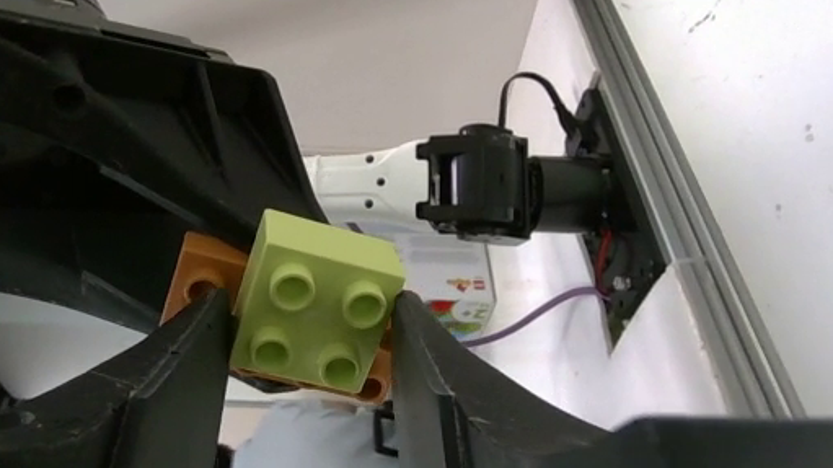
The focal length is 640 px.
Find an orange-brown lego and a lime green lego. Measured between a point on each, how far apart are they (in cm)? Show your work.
Orange-brown lego: at (207, 264), depth ~ 15.1 cm
Lime green lego: at (323, 284), depth ~ 13.5 cm
Gap in the image plane ~ 2.8 cm
Depth gap = 15.1 - 13.5 = 1.6 cm
Straight-line distance = sqrt(gap in the image plane**2 + depth gap**2) = sqrt(2.8**2 + 1.6**2) = 3.2 cm
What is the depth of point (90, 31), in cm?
17.0
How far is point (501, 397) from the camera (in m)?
0.083
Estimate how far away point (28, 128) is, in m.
0.158
